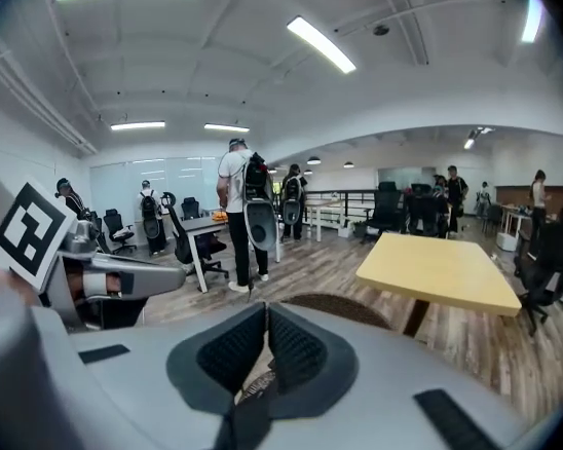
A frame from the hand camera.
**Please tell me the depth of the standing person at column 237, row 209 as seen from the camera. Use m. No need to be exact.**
1.4

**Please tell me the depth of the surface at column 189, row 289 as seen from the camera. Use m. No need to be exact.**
1.6

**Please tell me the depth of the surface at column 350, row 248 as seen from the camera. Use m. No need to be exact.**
2.6

